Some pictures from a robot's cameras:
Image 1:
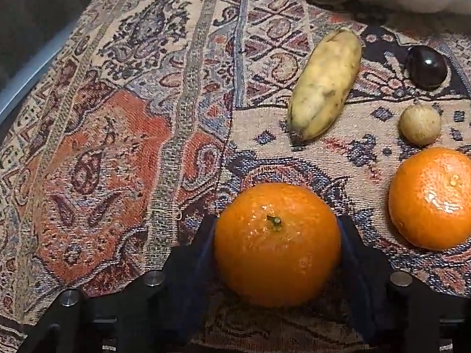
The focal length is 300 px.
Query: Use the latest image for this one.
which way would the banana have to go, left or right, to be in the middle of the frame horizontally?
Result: Left.
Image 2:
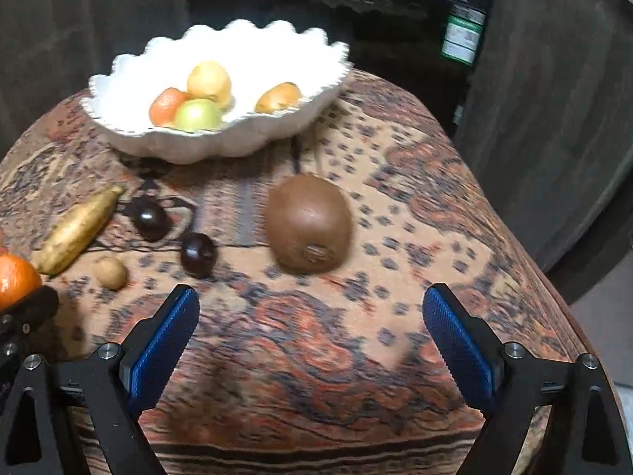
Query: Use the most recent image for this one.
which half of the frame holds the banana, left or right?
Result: Left.
